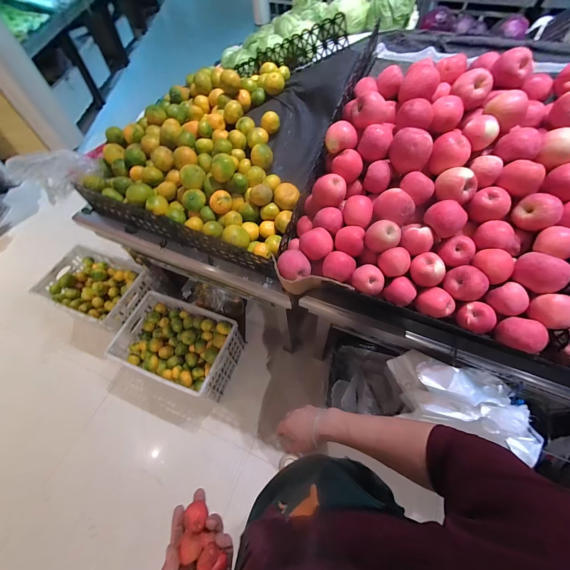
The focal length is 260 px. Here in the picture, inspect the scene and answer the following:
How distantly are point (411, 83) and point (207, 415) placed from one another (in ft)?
4.920

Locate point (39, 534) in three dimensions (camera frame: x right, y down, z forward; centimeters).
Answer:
(-98.7, 100.2, 104.9)

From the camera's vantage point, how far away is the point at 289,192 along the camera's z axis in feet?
2.512

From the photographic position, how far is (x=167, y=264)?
1349 mm

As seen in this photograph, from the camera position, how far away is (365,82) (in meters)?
0.740

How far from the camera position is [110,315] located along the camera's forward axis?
1280 mm

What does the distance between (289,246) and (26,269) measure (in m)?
1.773

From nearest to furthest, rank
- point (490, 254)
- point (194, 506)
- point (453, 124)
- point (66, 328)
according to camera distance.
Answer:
1. point (194, 506)
2. point (490, 254)
3. point (453, 124)
4. point (66, 328)

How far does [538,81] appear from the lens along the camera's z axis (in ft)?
2.072

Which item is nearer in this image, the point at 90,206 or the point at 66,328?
the point at 90,206

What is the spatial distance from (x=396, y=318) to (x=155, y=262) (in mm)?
1171

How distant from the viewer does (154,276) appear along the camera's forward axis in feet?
4.752

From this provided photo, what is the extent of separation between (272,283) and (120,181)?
59.7 centimetres

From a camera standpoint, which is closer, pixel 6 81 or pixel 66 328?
pixel 6 81

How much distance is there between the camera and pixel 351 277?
0.632m

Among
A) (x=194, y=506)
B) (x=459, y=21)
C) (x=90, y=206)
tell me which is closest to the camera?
(x=194, y=506)

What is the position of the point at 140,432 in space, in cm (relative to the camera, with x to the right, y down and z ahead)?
(-72.2, 73.5, 130.3)

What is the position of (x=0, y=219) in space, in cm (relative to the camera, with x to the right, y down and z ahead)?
(-197.7, -45.6, 181.4)

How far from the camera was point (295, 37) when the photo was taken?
872mm

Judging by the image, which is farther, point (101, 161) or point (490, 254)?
point (101, 161)

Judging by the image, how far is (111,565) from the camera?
1037mm

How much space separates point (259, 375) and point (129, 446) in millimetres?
701

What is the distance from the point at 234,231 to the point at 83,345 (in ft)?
4.526
